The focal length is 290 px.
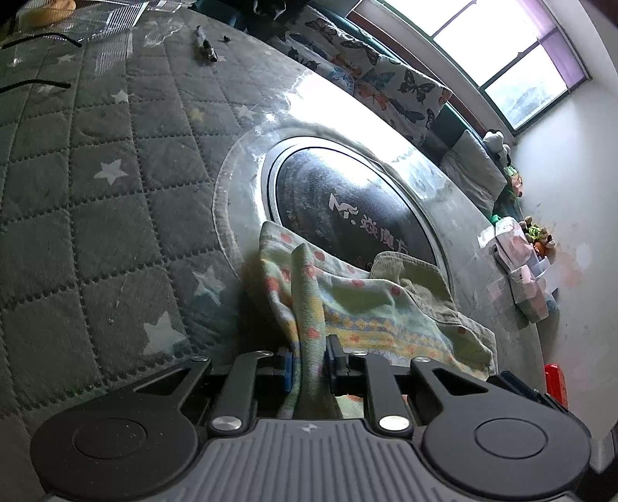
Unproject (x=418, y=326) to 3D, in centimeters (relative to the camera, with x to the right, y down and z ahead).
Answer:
(8.5, 4.3, 21.2)

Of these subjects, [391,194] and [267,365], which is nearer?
[267,365]

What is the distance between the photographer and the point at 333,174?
11.88 inches

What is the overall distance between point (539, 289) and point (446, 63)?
2.496 meters

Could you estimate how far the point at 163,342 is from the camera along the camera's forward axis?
13.2cm

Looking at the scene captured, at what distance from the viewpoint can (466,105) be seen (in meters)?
2.126

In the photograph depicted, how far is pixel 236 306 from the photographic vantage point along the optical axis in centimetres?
16.6

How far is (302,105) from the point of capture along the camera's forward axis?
342 mm

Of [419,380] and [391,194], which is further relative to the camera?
[391,194]

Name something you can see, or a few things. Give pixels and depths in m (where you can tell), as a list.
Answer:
- desk (97, 193): 0.139 m
- patterned garment (371, 309): 0.191 m
- round black panel (348, 205): 0.288 m
- window (502, 58)

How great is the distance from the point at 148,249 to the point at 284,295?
0.278 feet

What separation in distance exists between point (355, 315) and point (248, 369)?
0.352 feet

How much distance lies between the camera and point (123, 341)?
0.389 feet

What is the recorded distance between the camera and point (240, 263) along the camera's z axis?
18.1cm

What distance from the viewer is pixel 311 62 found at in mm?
1294

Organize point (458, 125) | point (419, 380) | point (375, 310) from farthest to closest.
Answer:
point (458, 125)
point (375, 310)
point (419, 380)

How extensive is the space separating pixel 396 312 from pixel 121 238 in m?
0.191

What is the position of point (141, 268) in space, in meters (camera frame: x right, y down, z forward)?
(-0.096, -0.002, 0.141)
